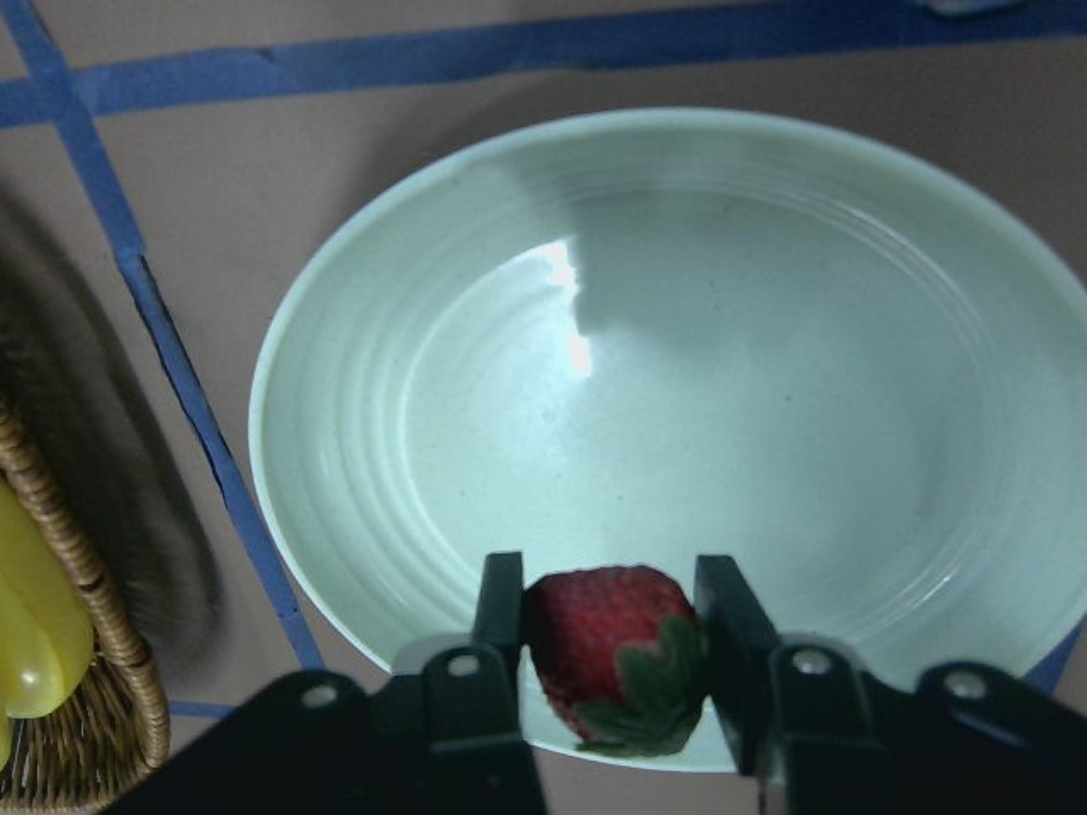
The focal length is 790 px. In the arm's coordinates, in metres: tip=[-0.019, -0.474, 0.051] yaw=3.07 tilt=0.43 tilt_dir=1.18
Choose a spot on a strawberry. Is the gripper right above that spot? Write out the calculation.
Strawberry: pixel (613, 637)
Where the gripper would land: (613, 597)
Error right in the picture ≈ 0.002 m
Error up in the picture ≈ 0.021 m (as if seen from straight overhead; perspective puts the point's pixel below the landing spot)
Picture right, in the arm's axes = (cos(yaw), sin(yaw)) = (cos(3.07), sin(3.07)) = (-0.997, 0.072)
Picture up, in the arm's axes = (-sin(yaw), cos(yaw)) = (-0.072, -0.997)
Move = error right * picture right + error up * picture up = 0.002 * (-0.997, 0.072) + 0.021 * (-0.072, -0.997) = (-0.004, -0.021) m
New position = tip + move = (-0.019, -0.474) + (-0.004, -0.021) = (-0.023, -0.495) m
Distance to move = sqrt((-0.004)^2 + (-0.021)^2) = 0.021 m
Lined up (within 0.02 m)? 0.021 >= 0.02, so no
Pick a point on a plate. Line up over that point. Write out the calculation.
Plate: pixel (663, 335)
Where the gripper would land: (613, 597)
Error right in the picture ≈ 0.005 m
Error up in the picture ≈ 0.035 m
Picture right, in the arm's axes = (cos(yaw), sin(yaw)) = (cos(3.07), sin(3.07)) = (-0.997, 0.072)
Picture up, in the arm's axes = (-sin(yaw), cos(yaw)) = (-0.072, -0.997)
Move = error right * picture right + error up * picture up = 0.005 * (-0.997, 0.072) + 0.035 * (-0.072, -0.997) = (-0.008, -0.035) m
New position = tip + move = (-0.019, -0.474) + (-0.008, -0.035) = (-0.027, -0.509) m
Distance to move = sqrt((-0.008)^2 + (-0.035)^2) = 0.036 m
Lined up before the move (within 0.02 m)? 0.036 >= 0.02, so no
